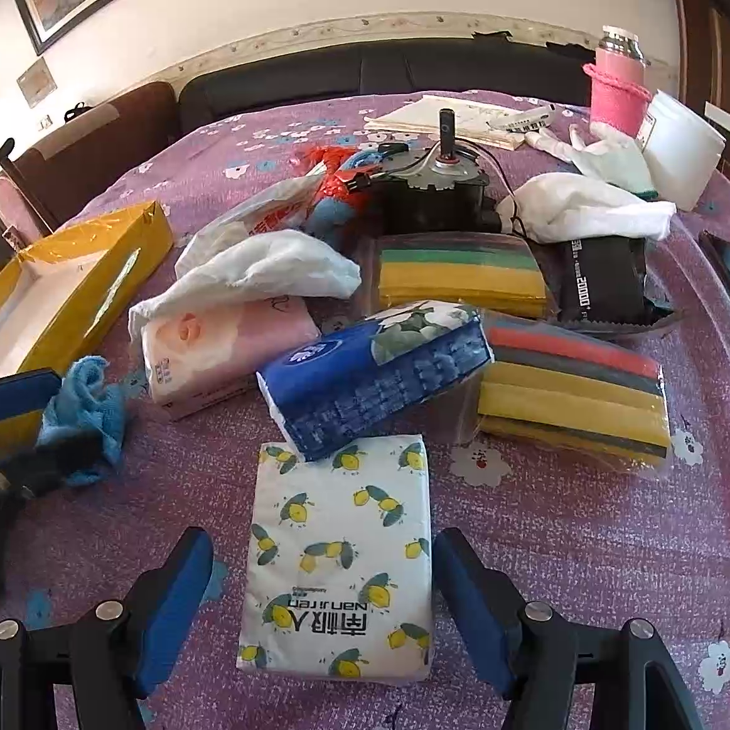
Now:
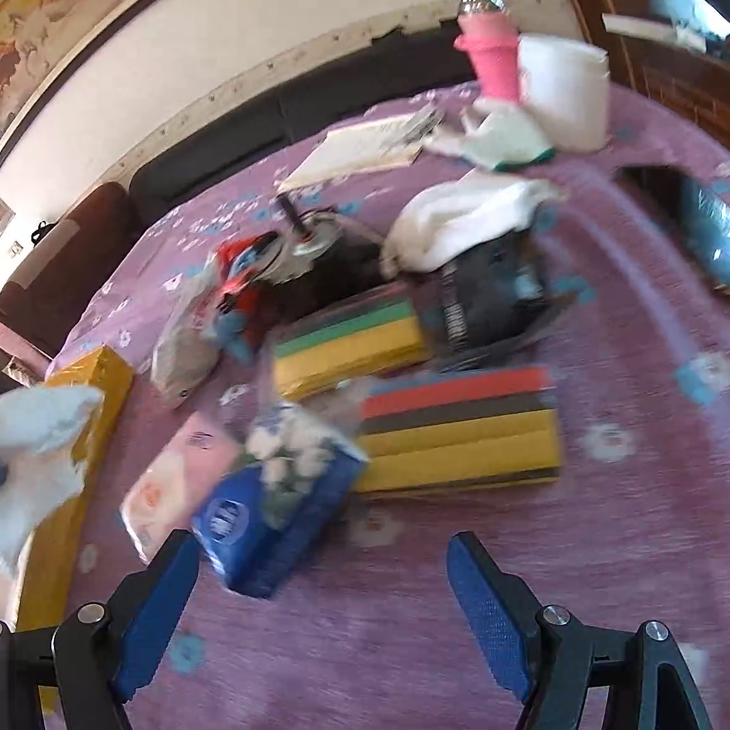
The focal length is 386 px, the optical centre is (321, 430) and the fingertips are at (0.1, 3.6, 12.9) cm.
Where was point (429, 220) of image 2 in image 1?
[568, 197]
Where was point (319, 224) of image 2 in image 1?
[459, 155]
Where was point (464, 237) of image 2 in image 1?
[603, 225]
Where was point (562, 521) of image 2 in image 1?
[652, 503]
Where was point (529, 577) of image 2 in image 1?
[623, 548]
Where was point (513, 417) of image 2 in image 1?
[635, 392]
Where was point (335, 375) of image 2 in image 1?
[446, 296]
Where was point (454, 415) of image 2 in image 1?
[584, 371]
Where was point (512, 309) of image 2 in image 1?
[643, 301]
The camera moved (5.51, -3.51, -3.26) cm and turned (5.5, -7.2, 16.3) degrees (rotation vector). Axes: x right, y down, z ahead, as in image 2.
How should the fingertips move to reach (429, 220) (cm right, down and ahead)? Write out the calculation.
In image 1: (568, 197)
Lens distortion: too large to triangulate
Estimated depth: about 18.1 cm
Right of the camera: about 5.8 cm
Down from the camera: about -11.4 cm
Offset = (right, down, depth) - fingertips = (5.8, -11.4, 18.1) - (0.1, 3.6, 12.9) = (5.7, -15.0, 5.2) cm
Between the fingers? no
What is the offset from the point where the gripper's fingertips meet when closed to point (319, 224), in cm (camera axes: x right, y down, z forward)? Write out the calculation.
In image 1: (459, 155)
Lens distortion: too large to triangulate
Estimated depth: about 20.2 cm
Right of the camera: about -0.1 cm
Down from the camera: about -12.0 cm
Offset = (right, down, depth) - fingertips = (-0.1, -12.0, 20.2) - (0.1, 3.6, 12.9) = (-0.2, -15.6, 7.3) cm
Between the fingers? no
